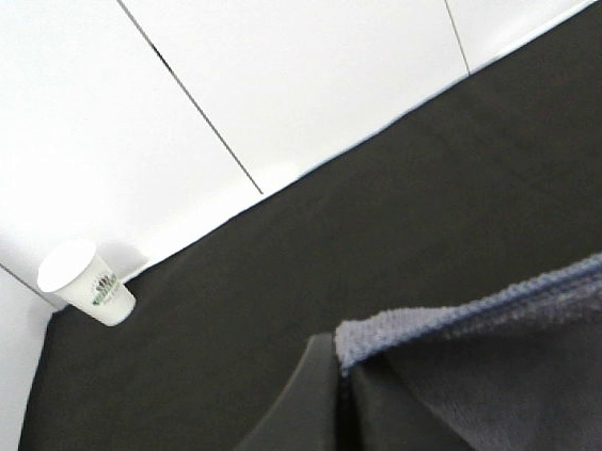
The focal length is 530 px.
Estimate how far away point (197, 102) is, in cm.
74.4
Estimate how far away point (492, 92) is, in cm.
78.3
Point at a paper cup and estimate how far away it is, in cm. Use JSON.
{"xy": [90, 284], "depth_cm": 75.3}
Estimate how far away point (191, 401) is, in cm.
62.9
